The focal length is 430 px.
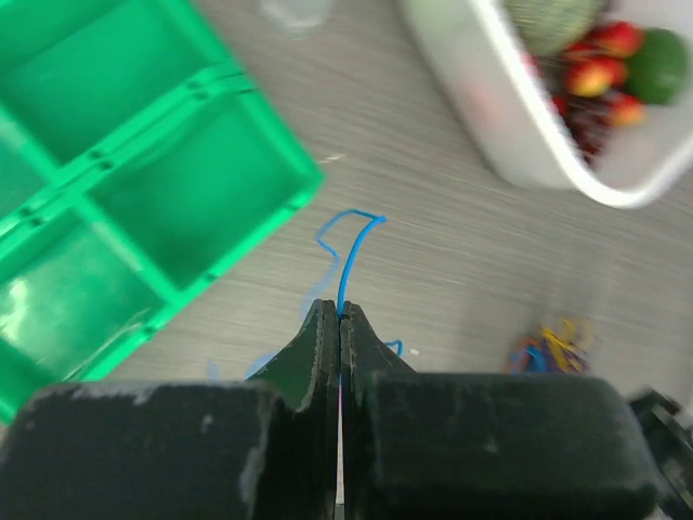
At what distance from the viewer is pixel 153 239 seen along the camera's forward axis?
396mm

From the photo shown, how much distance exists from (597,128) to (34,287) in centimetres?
57.3

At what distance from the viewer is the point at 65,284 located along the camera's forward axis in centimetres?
37.6

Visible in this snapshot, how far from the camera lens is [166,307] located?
33.3cm

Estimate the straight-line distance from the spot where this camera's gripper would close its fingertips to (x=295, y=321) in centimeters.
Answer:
30.8

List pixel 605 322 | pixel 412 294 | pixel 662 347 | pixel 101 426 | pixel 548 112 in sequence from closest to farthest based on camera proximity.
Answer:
1. pixel 101 426
2. pixel 548 112
3. pixel 412 294
4. pixel 605 322
5. pixel 662 347

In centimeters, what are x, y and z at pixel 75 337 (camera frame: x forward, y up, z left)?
(38.3, -6.8, 24.8)

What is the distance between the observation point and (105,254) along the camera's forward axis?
0.384 meters

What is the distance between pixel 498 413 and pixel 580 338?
2.092 ft

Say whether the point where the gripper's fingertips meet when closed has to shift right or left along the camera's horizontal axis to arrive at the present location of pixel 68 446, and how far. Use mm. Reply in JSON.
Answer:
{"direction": "left", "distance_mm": 17}

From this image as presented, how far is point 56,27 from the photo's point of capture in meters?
0.337

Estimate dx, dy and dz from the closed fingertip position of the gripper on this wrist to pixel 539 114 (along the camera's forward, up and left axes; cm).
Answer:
(20.1, 14.1, -16.3)

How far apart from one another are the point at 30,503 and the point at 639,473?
0.140ft

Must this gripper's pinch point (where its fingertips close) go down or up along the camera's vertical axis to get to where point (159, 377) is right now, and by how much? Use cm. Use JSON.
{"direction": "down", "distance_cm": 9.4}

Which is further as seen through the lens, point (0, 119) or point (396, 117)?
point (396, 117)

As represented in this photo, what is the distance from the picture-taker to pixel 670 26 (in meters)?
0.468

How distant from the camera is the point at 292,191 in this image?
16.56 inches

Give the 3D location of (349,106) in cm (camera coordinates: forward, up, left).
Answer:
(44.7, 16.4, -0.2)

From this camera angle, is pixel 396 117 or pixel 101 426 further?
pixel 396 117

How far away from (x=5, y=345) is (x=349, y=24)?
44.3 centimetres

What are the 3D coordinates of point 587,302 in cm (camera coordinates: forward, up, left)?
(58.0, -5.6, -32.9)

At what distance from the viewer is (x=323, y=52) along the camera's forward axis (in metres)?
0.433

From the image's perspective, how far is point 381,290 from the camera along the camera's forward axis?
1.572ft

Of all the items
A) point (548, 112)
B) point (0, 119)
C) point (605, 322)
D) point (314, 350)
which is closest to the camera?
point (314, 350)

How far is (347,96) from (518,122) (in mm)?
174

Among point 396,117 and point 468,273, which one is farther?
point 468,273

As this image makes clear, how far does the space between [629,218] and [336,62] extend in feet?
1.506
